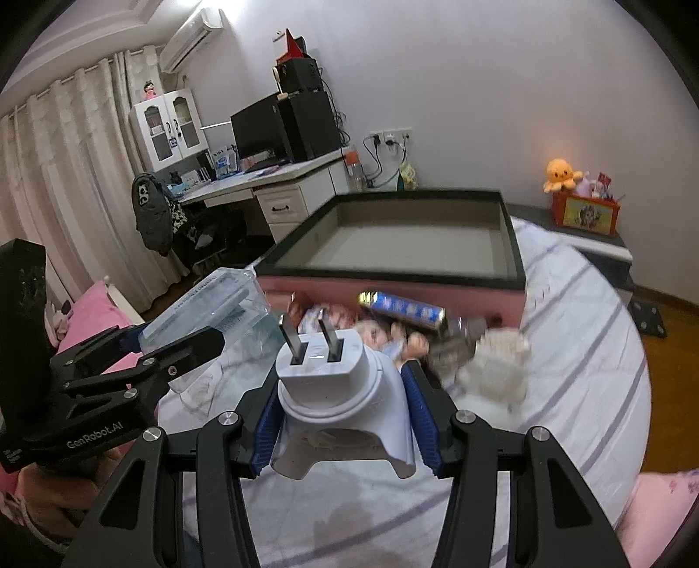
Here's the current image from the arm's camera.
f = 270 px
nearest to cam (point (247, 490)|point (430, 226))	Point (247, 490)
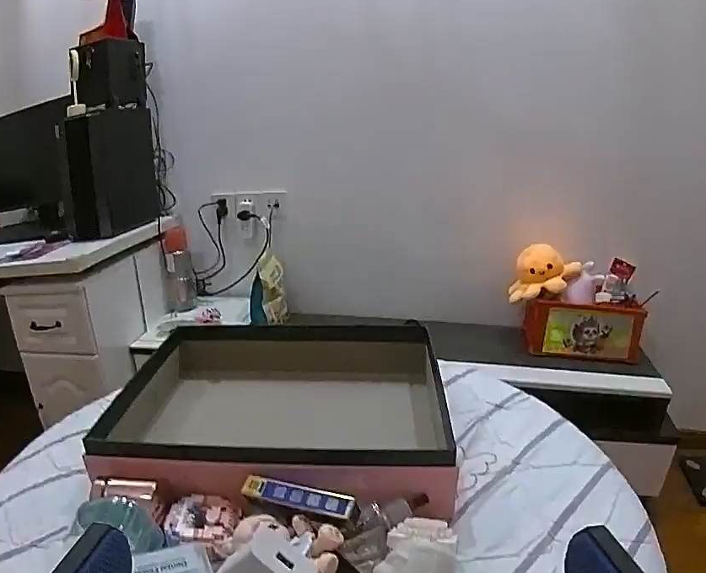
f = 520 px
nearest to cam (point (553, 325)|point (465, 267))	Point (553, 325)
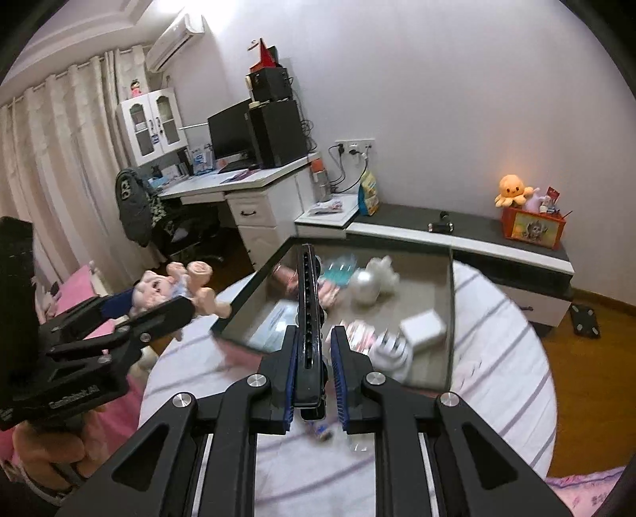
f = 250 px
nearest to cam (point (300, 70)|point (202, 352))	Point (202, 352)
